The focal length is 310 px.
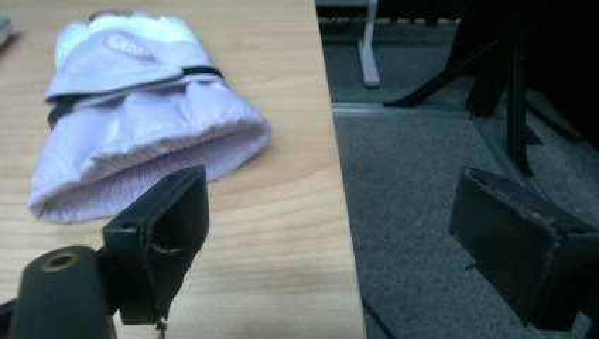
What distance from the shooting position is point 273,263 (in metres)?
0.134

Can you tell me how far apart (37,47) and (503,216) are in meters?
0.409

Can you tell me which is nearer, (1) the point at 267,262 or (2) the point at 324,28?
(1) the point at 267,262

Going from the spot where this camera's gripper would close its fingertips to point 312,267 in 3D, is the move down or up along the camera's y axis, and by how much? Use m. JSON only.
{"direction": "down", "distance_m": 0.036}

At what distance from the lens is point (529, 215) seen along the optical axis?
0.066 meters

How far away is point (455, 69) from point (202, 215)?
128.3cm

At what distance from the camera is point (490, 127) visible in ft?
3.911

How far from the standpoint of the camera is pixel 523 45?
101.8cm

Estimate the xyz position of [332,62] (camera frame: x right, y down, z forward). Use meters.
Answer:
(0.176, -0.555, 1.602)

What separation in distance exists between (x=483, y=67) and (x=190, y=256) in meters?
1.351

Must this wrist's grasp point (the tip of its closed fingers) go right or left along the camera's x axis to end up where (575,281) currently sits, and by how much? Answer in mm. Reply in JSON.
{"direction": "right", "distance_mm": 46}

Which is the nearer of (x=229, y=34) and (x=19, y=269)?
(x=19, y=269)

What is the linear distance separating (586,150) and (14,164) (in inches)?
59.85

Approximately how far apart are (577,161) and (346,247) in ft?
4.324

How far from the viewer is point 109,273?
0.197ft

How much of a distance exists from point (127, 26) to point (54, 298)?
244 millimetres

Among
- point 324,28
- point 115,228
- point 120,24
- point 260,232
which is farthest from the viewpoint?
point 324,28

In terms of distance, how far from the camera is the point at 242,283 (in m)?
0.127

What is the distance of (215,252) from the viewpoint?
0.453 ft

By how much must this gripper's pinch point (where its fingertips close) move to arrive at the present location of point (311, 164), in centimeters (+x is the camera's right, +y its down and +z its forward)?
(-0.1, -0.9, 6.8)

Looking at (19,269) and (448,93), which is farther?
(448,93)

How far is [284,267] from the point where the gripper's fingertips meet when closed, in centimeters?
4.4

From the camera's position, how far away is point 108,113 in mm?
163

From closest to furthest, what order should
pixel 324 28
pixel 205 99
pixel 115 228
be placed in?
pixel 115 228 < pixel 205 99 < pixel 324 28

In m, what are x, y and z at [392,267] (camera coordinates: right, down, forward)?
(0.239, 0.253, 0.786)

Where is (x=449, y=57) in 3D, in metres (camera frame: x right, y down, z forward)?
(0.589, -0.437, 1.192)

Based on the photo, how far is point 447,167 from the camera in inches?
41.48
